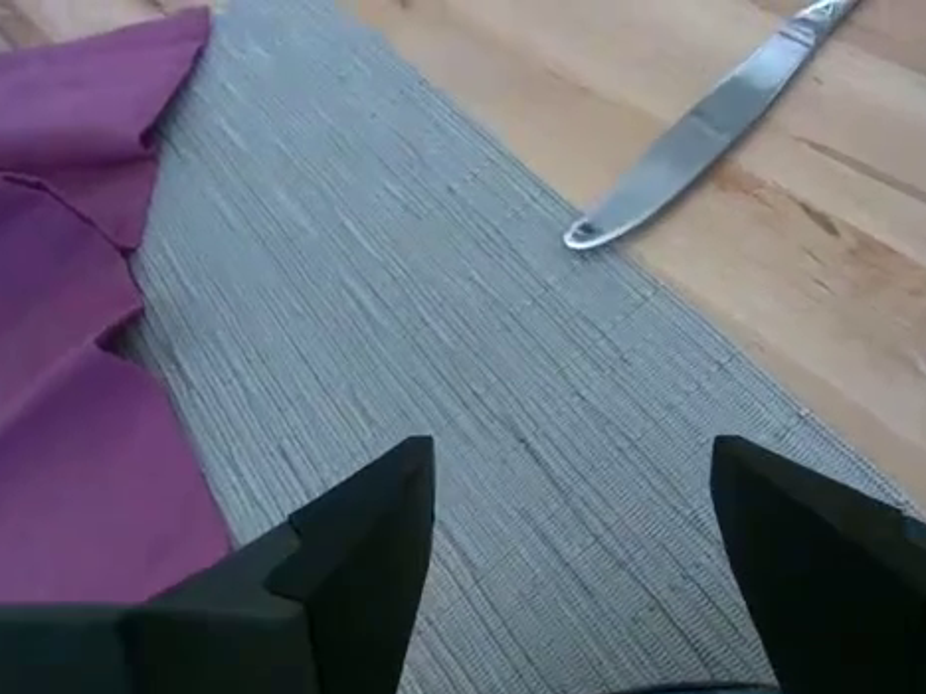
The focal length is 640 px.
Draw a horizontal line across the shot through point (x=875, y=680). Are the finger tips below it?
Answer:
no
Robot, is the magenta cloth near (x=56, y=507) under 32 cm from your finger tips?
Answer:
yes
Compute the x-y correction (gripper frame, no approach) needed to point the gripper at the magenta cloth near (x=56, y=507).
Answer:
left by 17.1 cm; down by 6.9 cm
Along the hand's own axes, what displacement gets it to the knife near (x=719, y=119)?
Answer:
right by 5.5 cm; up by 5.6 cm; forward by 13.1 cm
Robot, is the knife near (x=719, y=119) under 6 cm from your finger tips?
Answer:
no
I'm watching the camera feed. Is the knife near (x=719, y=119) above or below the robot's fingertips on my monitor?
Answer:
above
